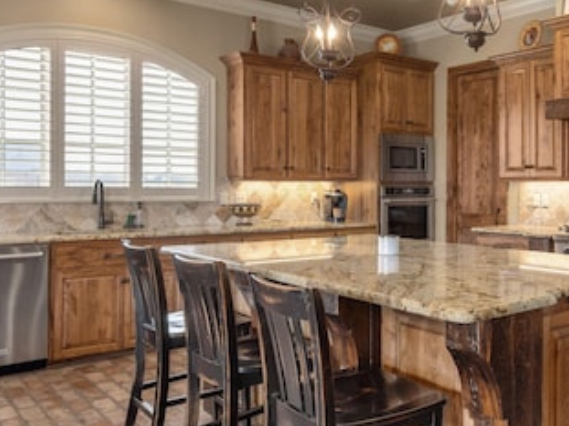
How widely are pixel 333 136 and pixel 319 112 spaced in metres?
0.29

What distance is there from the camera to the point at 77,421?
3.57 m

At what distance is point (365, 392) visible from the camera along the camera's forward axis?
2.02m

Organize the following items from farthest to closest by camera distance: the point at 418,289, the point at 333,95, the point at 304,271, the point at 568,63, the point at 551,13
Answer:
the point at 333,95
the point at 551,13
the point at 568,63
the point at 304,271
the point at 418,289

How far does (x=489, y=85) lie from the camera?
19.5 ft

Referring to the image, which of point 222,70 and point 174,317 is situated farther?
point 222,70

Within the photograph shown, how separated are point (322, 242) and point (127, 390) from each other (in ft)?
5.17

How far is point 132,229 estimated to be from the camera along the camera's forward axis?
5092 mm

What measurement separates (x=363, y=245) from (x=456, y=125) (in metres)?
3.42

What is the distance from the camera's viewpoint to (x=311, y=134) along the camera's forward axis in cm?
607

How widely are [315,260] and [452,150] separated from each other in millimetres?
4024

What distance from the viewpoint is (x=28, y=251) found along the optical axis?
176 inches

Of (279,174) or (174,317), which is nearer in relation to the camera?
(174,317)

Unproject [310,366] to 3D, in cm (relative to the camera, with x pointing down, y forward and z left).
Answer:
(47, 189, -9)

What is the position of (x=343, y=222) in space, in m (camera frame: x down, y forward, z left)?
(0.09, 6.27, -0.62)

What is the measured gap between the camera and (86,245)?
184 inches

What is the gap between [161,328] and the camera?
112 inches

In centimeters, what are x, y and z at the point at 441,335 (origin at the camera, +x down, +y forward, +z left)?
(42, 207, -55)

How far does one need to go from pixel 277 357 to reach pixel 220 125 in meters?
4.11

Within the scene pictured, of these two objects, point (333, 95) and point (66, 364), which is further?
point (333, 95)

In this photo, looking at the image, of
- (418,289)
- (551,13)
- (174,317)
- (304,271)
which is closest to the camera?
(418,289)

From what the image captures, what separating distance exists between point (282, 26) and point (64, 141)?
237 cm

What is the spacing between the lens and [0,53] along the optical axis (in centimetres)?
491
